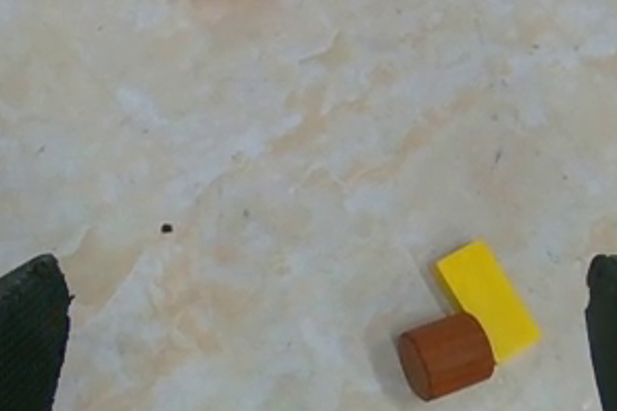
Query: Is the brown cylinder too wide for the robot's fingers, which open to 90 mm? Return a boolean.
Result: False
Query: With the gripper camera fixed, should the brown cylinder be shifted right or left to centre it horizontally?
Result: Left
